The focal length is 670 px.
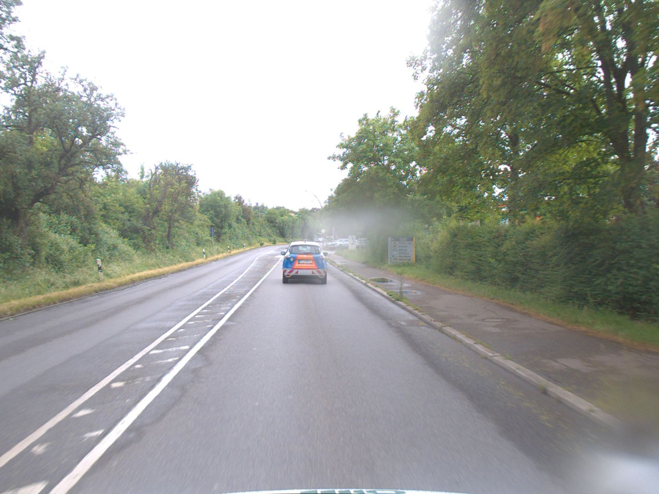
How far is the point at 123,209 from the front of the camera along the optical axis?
46148 millimetres

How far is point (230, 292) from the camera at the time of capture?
20.2m

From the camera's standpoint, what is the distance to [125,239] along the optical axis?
139 ft

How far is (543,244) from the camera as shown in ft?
54.8

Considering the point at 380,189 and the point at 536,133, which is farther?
the point at 380,189

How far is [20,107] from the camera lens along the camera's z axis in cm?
2683

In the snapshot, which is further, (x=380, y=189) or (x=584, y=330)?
(x=380, y=189)

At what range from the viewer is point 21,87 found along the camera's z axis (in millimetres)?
25885

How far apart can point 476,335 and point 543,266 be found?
6.56 m

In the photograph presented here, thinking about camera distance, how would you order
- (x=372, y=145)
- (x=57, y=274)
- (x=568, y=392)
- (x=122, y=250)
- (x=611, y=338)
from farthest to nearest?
(x=372, y=145)
(x=122, y=250)
(x=57, y=274)
(x=611, y=338)
(x=568, y=392)

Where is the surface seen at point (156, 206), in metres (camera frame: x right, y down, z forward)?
(-12.31, -2.78, 47.09)

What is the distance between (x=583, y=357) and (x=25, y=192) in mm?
20947

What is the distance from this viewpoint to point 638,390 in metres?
6.79

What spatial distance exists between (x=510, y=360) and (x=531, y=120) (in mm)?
6330

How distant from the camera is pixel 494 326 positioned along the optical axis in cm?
1184

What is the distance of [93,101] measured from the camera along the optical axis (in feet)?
85.4

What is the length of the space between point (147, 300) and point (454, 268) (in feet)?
45.4

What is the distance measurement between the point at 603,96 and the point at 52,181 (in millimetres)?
20342

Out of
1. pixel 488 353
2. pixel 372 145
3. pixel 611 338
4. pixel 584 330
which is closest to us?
pixel 488 353

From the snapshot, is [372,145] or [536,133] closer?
[536,133]

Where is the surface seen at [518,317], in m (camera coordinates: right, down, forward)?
(3.65, 1.29, 12.95)

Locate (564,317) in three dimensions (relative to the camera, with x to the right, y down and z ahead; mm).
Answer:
(4430, 1259, 12602)

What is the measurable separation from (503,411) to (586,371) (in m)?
2.08
